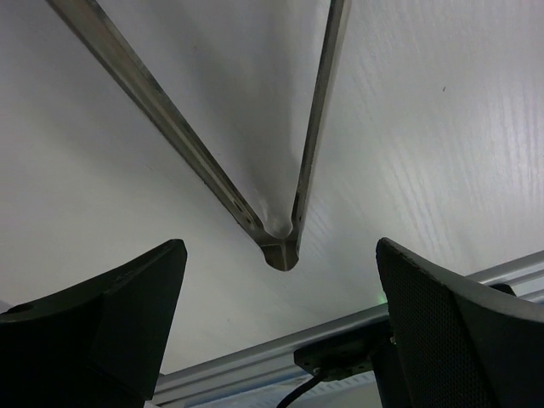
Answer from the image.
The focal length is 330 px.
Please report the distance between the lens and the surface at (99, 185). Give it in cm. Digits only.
18.1
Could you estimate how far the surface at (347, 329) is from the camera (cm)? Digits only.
29.6
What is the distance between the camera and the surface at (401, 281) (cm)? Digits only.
11.8
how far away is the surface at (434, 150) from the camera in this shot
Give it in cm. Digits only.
17.4
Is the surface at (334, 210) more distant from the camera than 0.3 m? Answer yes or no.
no
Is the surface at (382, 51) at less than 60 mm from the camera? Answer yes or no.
no
